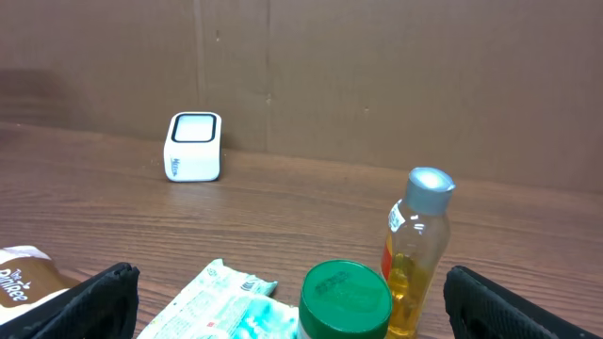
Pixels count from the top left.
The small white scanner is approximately 8.9 centimetres in width.
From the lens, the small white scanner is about 50.0 centimetres away.
